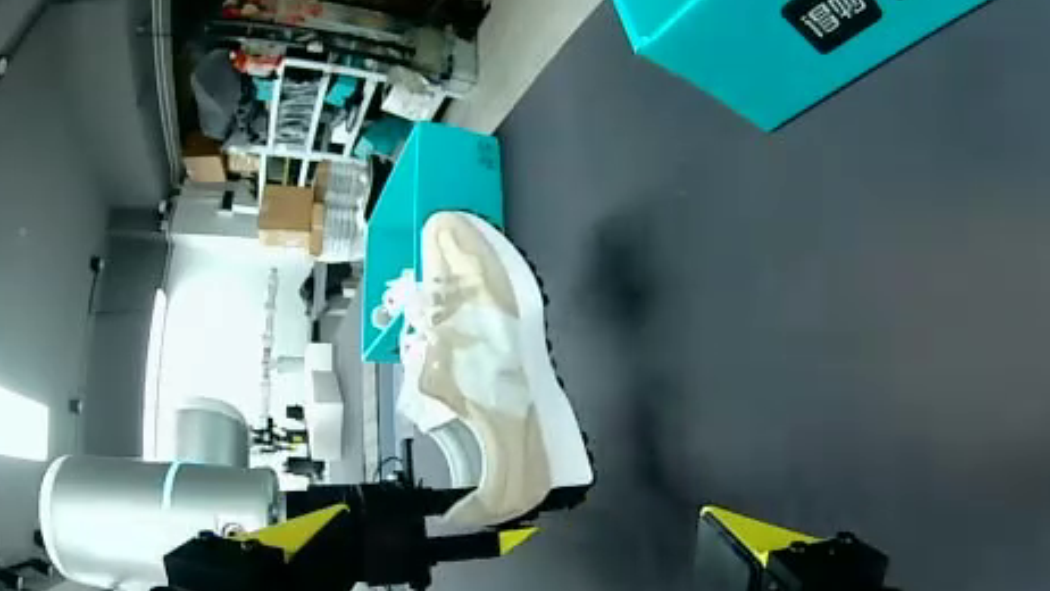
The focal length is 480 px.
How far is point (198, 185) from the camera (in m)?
4.303
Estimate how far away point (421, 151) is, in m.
0.654
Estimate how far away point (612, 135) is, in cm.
48.1
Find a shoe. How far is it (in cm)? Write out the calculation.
Position in the image: (473, 344)
Opposite edges: (404, 387), (546, 346)
Size in pixels = sqrt((546 - 404)^2 + (387 - 346)^2) = 148 px
Physical size ≈ 11.7 cm
Distance from the camera = focal length * physical size / size in pixels = 480 * 11.7 / 148 = 37.9 cm
